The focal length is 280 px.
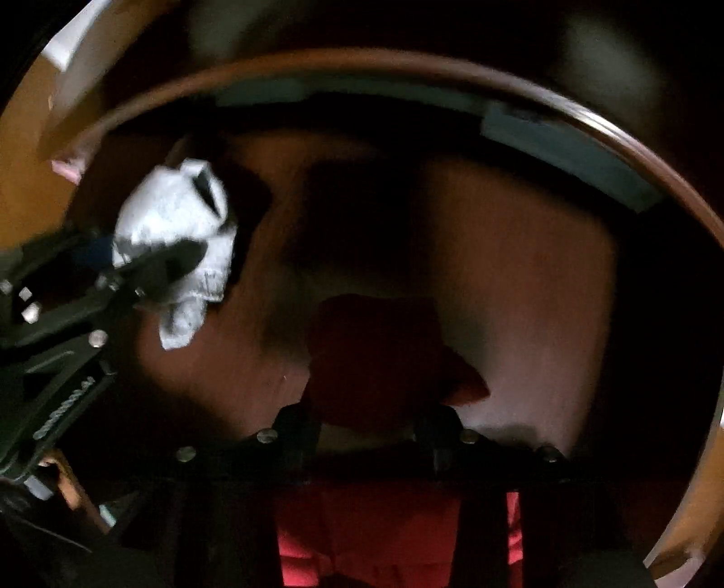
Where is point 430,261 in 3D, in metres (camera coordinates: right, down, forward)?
(0.031, -0.023, 0.129)

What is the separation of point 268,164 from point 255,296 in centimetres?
8.5

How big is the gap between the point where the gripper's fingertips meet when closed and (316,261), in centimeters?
6.6

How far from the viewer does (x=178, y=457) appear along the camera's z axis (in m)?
0.061

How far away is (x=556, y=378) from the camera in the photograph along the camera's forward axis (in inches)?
4.31

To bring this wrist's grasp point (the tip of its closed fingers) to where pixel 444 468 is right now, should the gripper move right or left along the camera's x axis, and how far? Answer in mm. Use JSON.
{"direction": "right", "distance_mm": 21}

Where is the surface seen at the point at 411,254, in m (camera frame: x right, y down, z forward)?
(0.022, -0.026, 0.130)

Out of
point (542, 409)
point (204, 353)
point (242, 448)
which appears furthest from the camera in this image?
point (204, 353)

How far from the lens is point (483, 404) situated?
0.114m

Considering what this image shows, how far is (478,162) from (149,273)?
0.568 ft

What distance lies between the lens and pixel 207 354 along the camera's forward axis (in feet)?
0.471

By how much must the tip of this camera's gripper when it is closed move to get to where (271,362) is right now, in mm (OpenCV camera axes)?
(-49, -9, 7)

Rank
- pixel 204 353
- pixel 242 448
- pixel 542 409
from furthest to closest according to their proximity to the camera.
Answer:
pixel 204 353
pixel 542 409
pixel 242 448

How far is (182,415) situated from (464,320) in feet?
0.581

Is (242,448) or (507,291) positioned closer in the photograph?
(242,448)

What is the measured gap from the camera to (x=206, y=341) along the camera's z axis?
0.474ft

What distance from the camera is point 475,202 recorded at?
0.127m

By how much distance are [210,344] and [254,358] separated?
0.107ft

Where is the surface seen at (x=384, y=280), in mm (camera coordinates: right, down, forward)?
(9, -14, 131)

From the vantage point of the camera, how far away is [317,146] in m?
0.146

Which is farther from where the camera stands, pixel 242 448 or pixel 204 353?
pixel 204 353

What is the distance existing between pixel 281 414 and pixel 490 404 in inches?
3.59

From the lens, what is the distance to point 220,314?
0.144 metres

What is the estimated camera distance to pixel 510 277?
12.1cm

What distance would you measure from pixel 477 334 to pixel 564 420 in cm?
6.7

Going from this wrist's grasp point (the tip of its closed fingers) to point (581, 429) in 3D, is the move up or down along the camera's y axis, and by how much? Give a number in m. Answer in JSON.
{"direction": "down", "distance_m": 0.025}

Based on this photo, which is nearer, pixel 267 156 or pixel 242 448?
pixel 242 448
